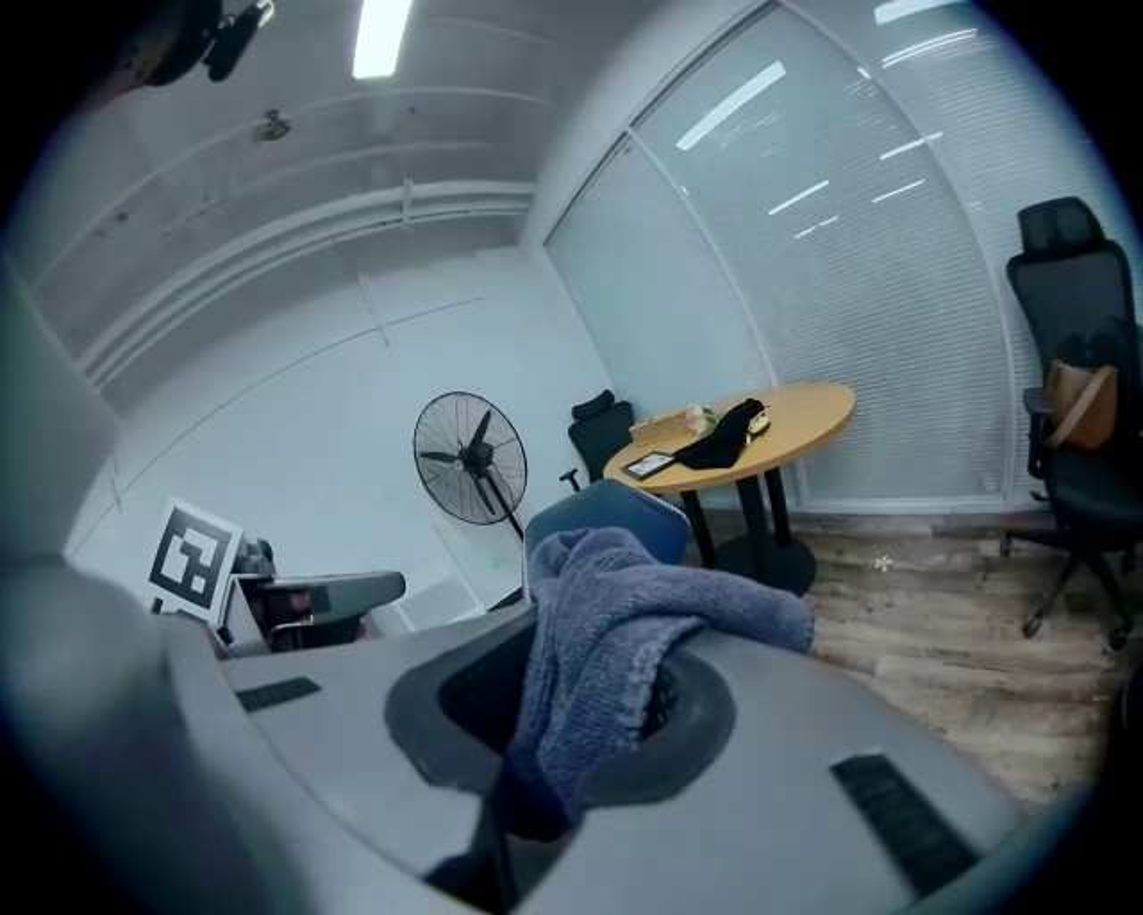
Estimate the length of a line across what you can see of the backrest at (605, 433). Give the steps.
Physical size ≈ 47.1 cm
Opposite edges: (575, 448), (633, 420)
Apparent size = sqrt((633 - 575)^2 + (448 - 420)^2) = 64 px
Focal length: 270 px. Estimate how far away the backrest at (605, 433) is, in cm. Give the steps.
Distance = focal length * physical size / apparent size = 270 * 47.1 / 64 = 198.7 cm
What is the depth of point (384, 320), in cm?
146.5
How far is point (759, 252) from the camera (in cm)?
85.5
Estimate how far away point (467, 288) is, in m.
1.732
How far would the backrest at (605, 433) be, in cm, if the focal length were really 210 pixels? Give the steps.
Distance = focal length * physical size / apparent size = 210 * 47.1 / 64 = 154.5 cm
